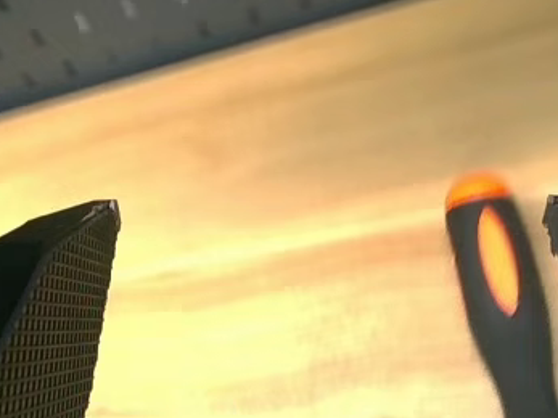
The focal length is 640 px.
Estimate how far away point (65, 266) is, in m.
0.082
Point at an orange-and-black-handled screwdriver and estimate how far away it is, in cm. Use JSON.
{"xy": [508, 320], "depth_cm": 18.7}
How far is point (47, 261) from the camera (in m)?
0.077
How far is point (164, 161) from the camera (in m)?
0.282
